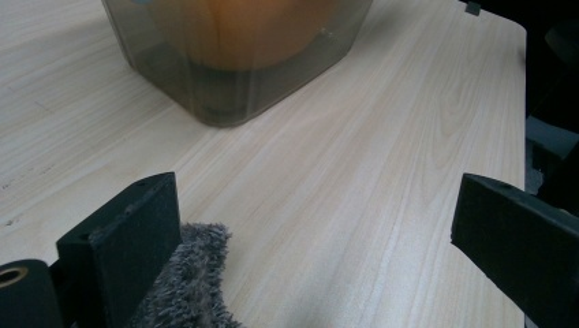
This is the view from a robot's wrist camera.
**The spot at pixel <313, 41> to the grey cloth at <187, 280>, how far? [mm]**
Straight line: 188 millimeters.

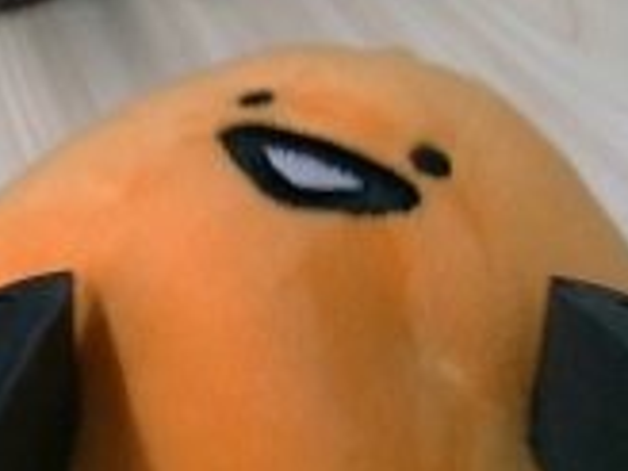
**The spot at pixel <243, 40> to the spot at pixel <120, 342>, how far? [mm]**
Straight line: 198 millimeters.

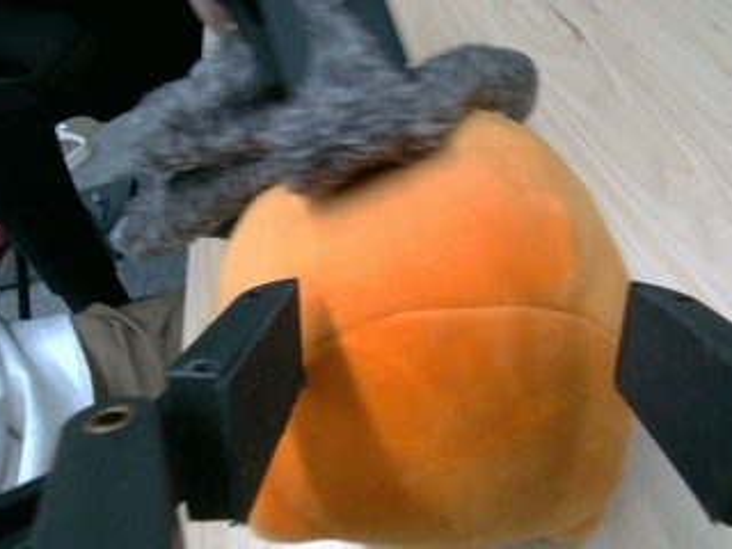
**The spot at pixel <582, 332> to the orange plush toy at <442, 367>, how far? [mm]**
Straight line: 35 millimeters.

